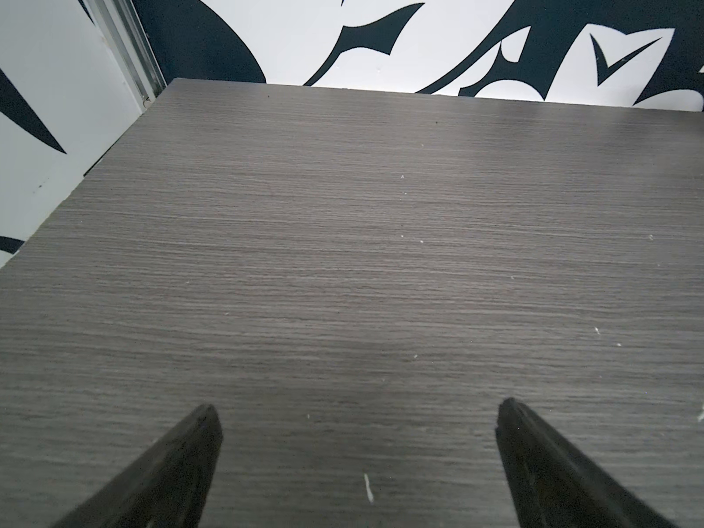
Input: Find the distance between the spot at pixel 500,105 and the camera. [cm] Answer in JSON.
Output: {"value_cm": 38.0}
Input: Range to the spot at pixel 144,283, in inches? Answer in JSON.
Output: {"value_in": 7.8}
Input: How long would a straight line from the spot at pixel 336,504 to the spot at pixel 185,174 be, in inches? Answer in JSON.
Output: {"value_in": 10.5}
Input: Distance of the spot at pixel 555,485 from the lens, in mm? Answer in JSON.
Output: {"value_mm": 72}
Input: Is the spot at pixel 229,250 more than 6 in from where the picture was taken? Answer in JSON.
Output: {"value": true}
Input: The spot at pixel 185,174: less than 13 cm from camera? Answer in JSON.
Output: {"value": false}
